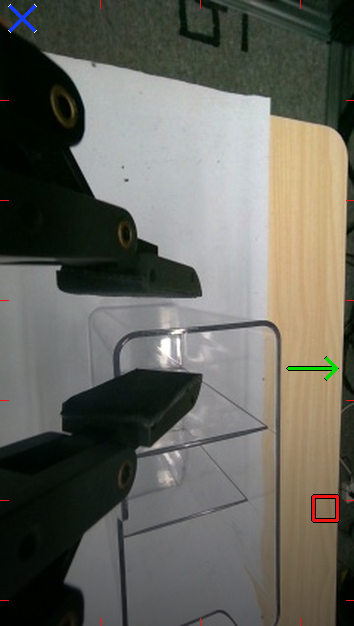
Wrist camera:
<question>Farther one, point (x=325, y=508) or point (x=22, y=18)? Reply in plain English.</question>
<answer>Point (x=22, y=18) lies farther out.</answer>
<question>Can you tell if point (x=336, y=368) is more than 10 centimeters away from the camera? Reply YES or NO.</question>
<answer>YES</answer>
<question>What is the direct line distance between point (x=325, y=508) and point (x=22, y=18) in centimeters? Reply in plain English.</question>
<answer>~107.4 centimeters</answer>
